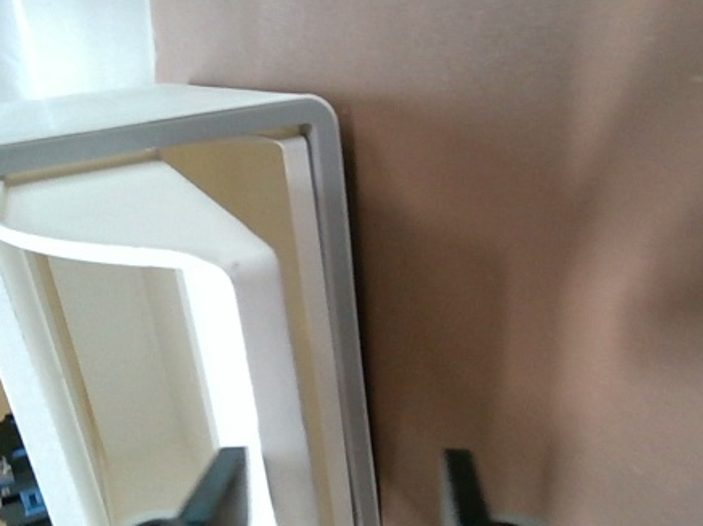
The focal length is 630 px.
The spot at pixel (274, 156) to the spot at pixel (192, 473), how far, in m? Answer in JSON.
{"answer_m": 0.279}
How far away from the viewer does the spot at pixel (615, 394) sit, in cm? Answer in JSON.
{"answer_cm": 17.7}
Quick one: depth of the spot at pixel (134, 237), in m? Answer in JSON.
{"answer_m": 0.166}
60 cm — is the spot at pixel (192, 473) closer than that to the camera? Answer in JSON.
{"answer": true}
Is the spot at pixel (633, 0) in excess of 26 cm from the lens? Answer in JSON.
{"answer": false}
